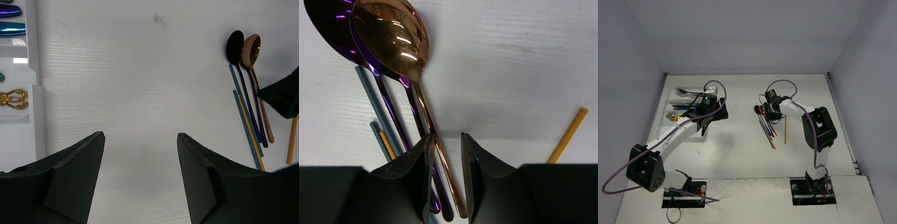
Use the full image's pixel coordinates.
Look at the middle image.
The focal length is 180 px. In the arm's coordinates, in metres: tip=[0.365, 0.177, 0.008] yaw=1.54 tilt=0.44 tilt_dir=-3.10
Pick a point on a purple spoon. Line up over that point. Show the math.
Purple spoon: pixel (331, 28)
Spot straight below the gripper: (447, 134)
Error right in the image ≈ -0.069 m
Error up in the image ≈ 0.082 m
Image right, in the arm's axes = (cos(yaw), sin(yaw)) = (cos(1.54), sin(1.54)) = (0.031, 1.000)
Image up, in the arm's axes = (-sin(yaw), cos(yaw)) = (-1.000, 0.031)
Move = error right × image right + error up × image up = -0.069 × (0.031, 1.000) + 0.082 × (-1.000, 0.031) = (-0.084, -0.066) m
Goal = tip + move = (0.365, 0.177) + (-0.084, -0.066) = (0.281, 0.111) m
Distance to move = √((-0.084)² + (-0.066)²) = 0.107 m
Already lined up (within 0.02 m)? 0.107 ≥ 0.02, so no
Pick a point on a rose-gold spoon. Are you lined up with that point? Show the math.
Rose-gold spoon: pixel (390, 39)
Spot straight below the gripper: (447, 134)
Error right in the image ≈ -0.033 m
Error up in the image ≈ 0.075 m
Image right, in the arm's axes = (cos(yaw), sin(yaw)) = (cos(1.54), sin(1.54)) = (0.031, 1.000)
Image up, in the arm's axes = (-sin(yaw), cos(yaw)) = (-1.000, 0.031)
Move = error right × image right + error up × image up = -0.033 × (0.031, 1.000) + 0.075 × (-1.000, 0.031) = (-0.076, -0.031) m
Goal = tip + move = (0.365, 0.177) + (-0.076, -0.031) = (0.289, 0.146) m
Distance to move = √((-0.076)² + (-0.031)²) = 0.082 m
Lined up (within 0.02 m)? 0.082 ≥ 0.02, so no
